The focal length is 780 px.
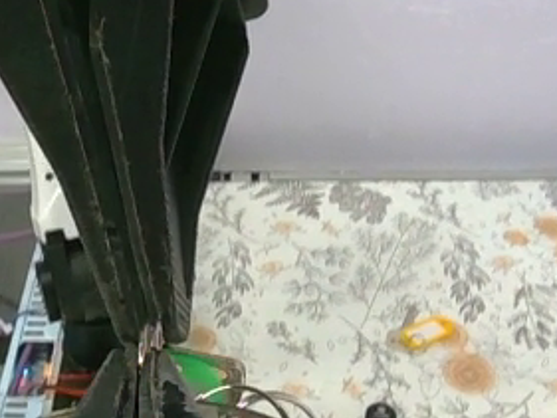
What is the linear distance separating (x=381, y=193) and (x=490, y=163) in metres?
0.16

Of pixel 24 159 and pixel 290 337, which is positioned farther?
pixel 24 159

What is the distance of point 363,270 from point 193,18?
1.823ft

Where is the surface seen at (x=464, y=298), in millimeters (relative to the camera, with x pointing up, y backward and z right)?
(-77, -687, 155)

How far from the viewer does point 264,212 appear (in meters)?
0.76

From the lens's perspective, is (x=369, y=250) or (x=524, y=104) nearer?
(x=369, y=250)

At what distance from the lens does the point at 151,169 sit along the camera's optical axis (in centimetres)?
14.6

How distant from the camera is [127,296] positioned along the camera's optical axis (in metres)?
0.15

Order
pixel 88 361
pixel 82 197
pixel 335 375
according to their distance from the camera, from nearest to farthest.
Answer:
pixel 82 197 < pixel 88 361 < pixel 335 375

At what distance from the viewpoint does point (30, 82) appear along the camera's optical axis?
138 mm

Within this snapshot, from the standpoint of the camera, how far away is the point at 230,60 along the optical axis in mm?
189

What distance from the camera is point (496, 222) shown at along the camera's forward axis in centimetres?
76.4

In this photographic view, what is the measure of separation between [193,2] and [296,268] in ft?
1.79

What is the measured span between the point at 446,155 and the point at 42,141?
774 millimetres

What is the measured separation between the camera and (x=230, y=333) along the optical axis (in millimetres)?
639

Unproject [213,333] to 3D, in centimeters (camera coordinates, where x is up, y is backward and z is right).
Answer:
(-10.3, -63.8, -5.4)

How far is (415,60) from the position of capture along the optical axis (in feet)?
2.65

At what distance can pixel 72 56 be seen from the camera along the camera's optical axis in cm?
13.8

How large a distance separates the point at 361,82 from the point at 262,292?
262 mm

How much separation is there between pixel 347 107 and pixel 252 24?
138 millimetres

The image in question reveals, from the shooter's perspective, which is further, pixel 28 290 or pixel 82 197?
pixel 28 290

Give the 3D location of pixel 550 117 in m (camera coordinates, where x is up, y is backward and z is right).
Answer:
(0.091, -0.860, 0.274)

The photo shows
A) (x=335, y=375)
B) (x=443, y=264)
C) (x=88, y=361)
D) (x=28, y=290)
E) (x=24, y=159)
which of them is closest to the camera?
(x=88, y=361)
